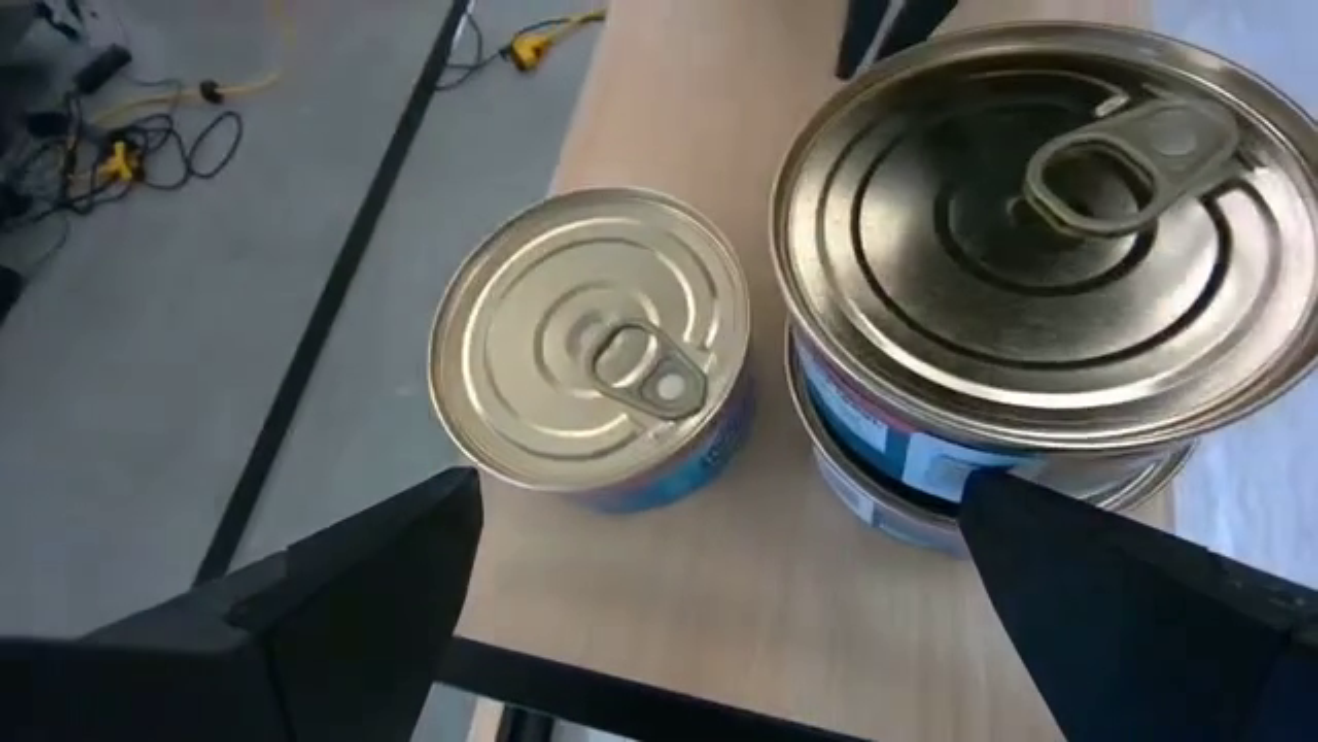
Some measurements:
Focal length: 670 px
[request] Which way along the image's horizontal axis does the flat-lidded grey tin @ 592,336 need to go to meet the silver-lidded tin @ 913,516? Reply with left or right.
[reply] Right.
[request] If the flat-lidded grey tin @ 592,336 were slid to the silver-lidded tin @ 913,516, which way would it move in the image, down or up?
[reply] Down.
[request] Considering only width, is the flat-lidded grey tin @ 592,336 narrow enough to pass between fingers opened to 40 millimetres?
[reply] Nope.
